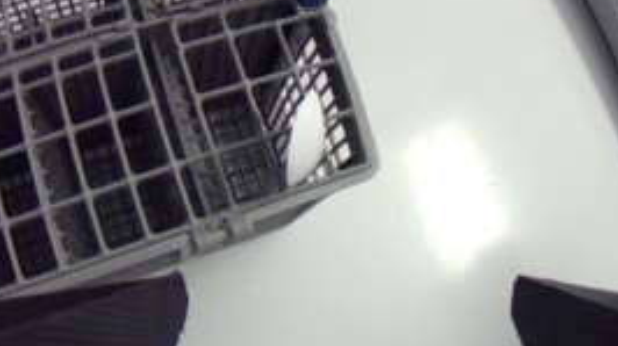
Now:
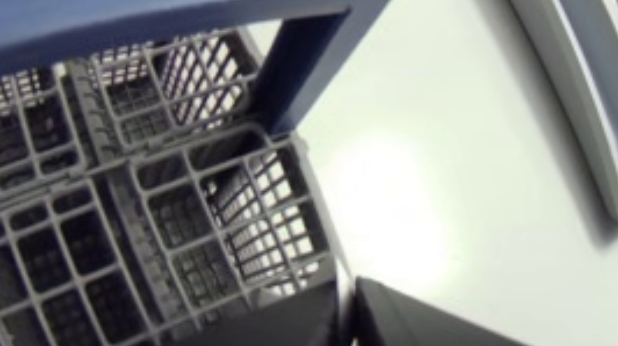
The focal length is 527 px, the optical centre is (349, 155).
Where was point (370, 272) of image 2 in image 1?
[412, 191]
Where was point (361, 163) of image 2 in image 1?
[406, 88]
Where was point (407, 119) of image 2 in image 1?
[454, 51]
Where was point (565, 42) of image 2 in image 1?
out of view
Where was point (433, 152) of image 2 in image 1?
[479, 83]
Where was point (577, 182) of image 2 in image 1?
out of view
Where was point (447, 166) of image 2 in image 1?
[493, 97]
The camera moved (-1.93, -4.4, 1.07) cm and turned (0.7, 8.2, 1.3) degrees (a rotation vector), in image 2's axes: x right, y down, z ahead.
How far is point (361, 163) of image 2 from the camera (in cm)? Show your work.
Match in image 1: (406, 88)
Lens distortion: small
Without the rotation = (406, 88) rotated by (-0.7, -8.2, -1.3) degrees = (329, 94)
Shift in y = 94 - 163 = -69 px
Pixels from centre = 94 - 155 = -61 px
Depth = (focal length × move down - pixels from centre × move ahead) / shift = (527 × (-4.4) - (-61) × 1.07) / (-69) = (-2318.8 - (-65.27)) / (-69) = -2253.53 / (-69) = 32.7 cm
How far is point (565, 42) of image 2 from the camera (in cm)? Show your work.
Match in image 1: out of view, so can't triangulate
Estimated depth ≈ 38.2 cm
